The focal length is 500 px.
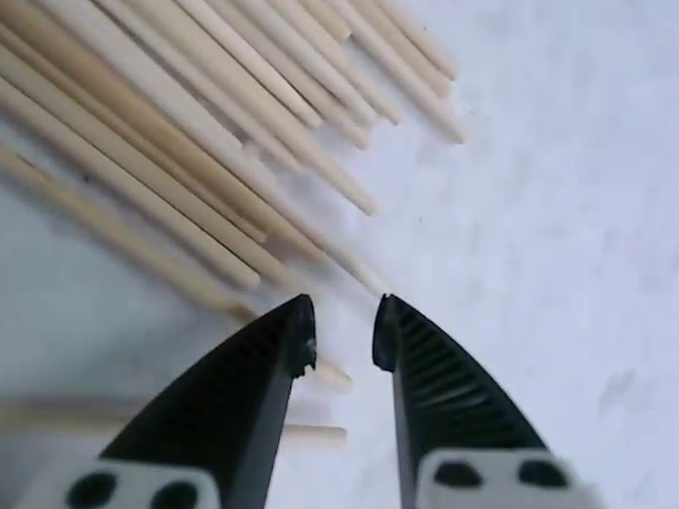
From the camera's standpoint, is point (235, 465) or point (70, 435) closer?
point (235, 465)

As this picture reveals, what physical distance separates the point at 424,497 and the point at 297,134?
0.102 metres

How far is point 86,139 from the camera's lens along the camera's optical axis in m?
0.128

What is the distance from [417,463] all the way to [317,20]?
121 mm

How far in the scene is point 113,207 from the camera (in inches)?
5.29

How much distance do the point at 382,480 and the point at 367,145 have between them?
108 mm

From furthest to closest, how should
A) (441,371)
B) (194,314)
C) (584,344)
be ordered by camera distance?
1. (584,344)
2. (194,314)
3. (441,371)

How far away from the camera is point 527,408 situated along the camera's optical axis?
0.178 m

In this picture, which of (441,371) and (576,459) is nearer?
(441,371)

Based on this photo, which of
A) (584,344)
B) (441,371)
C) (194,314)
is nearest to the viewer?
(441,371)

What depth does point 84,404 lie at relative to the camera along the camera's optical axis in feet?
0.434

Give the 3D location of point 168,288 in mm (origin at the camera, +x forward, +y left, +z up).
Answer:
(139, 47, -9)

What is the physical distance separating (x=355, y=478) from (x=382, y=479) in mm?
10

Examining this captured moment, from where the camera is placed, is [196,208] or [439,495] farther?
[196,208]

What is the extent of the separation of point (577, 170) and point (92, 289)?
0.167 metres

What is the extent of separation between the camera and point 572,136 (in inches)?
7.22

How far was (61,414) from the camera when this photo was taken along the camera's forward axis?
0.422 feet

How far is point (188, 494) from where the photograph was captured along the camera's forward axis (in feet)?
0.242

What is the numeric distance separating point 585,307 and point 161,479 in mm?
164

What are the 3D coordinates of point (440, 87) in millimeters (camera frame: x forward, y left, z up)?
(160, -32, 54)

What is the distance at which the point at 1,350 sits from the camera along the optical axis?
0.416 ft

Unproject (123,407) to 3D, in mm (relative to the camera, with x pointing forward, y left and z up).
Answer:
(135, 58, -41)

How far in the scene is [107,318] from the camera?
0.134 metres
